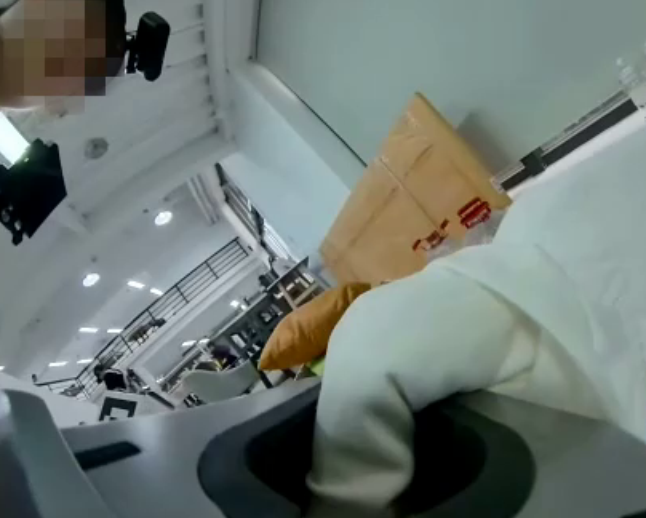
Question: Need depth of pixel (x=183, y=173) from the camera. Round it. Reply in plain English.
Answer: Maybe 2.7 meters.

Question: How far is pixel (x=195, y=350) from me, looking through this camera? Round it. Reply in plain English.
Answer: Roughly 6.2 meters from the viewpoint.

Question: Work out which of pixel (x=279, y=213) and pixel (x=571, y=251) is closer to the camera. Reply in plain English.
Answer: I'd say pixel (x=571, y=251).

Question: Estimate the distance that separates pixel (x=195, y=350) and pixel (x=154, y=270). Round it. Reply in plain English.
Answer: Close to 2.4 meters.

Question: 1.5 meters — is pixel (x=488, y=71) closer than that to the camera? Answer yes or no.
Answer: Yes

